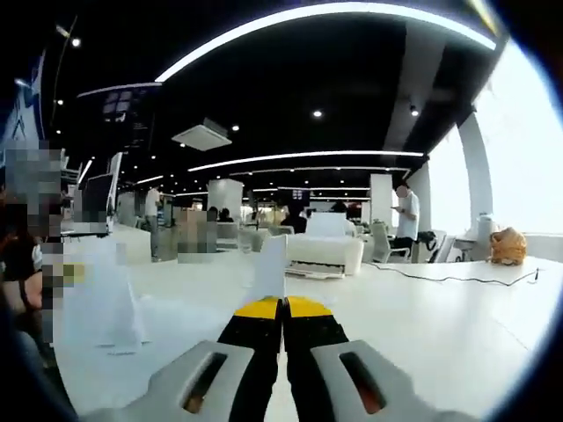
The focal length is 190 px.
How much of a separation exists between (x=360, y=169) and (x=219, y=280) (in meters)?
5.539

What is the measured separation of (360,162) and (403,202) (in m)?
2.854

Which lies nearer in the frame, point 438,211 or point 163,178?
point 438,211

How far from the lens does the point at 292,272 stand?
747mm

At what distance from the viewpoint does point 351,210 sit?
5.157m

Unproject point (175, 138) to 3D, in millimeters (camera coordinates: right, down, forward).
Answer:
(-2060, -1456, 2966)

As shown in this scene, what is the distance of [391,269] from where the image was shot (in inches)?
29.77

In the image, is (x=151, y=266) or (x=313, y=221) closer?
(x=151, y=266)

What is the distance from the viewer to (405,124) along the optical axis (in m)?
2.551

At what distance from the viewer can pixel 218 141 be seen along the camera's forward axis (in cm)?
332.3

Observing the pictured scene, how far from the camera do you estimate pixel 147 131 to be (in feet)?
2.050

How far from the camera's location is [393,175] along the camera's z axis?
5.043 meters

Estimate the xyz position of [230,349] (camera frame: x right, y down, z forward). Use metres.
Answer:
(-0.019, 0.049, 0.052)

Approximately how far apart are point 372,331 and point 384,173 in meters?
5.789

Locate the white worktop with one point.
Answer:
[423,325]

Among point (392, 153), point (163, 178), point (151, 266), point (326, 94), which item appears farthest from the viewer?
point (163, 178)

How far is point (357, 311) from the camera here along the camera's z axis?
1.272 feet

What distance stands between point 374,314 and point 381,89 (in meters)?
2.783
